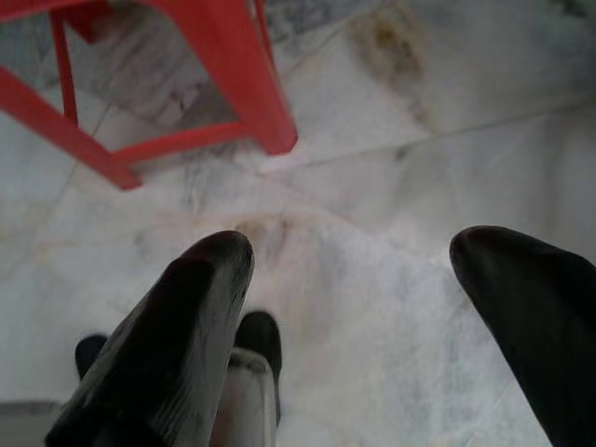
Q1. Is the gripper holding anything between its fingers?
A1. No, it's empty.

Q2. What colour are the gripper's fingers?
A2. The gripper's fingers are black.

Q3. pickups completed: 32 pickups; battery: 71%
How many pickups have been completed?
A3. 32 pickups have been completed.

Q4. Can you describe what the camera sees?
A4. The camera looks down at a pale, marble-like floor with grey and brownish markings. Part of a piece of red furniture with legs and crossbars stands at the upper left, and two dark gripper fingers reach in from the lower part of the view. Near the bottom left there are two dark rounded shapes and a pale object with a light rim.

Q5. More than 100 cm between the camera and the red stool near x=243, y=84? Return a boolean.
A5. false

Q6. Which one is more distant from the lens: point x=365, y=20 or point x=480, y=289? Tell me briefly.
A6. Between point x=480, y=289 and point x=365, y=20, the one that lies farther from the camera is point x=365, y=20.

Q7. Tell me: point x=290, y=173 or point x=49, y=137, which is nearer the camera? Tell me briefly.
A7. From the camera's viewpoint, the closer of point x=290, y=173 and point x=49, y=137 is point x=49, y=137.

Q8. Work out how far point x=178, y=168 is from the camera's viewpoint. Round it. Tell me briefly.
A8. The distance from the camera to point x=178, y=168 is 68 cm.

